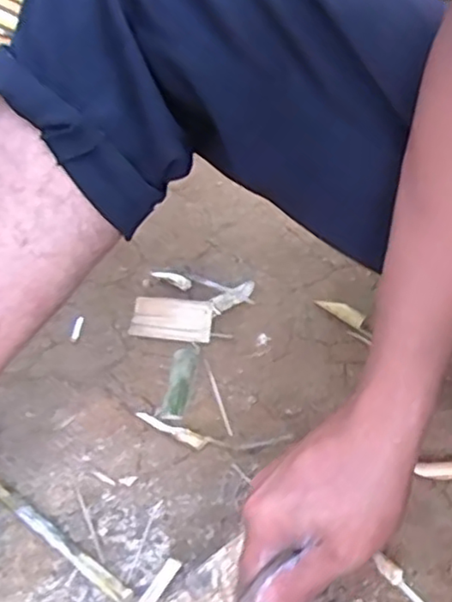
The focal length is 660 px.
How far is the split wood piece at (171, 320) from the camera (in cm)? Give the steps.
Edges: (131, 317), (212, 326)
Actual size ≈ 8.4 cm
Size in pixels = √((212 − 131)² + (326 − 317)²) = 81 px
Distance = focal length × actual size / size in pixels = 660 × 8.4 / 81 = 68.4 cm
